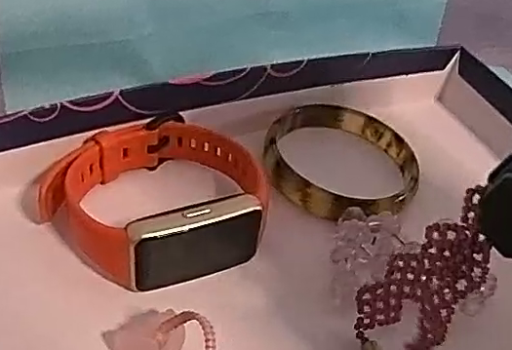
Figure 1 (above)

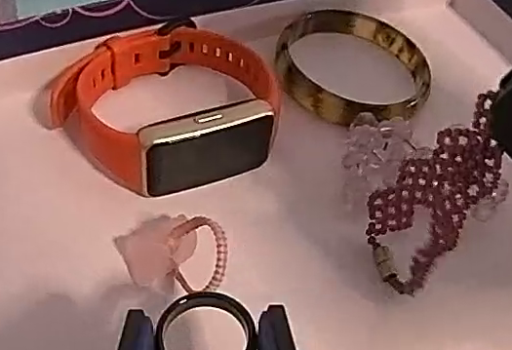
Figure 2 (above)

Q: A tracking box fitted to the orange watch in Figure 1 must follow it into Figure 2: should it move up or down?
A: up
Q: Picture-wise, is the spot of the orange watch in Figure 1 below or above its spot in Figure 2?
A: below
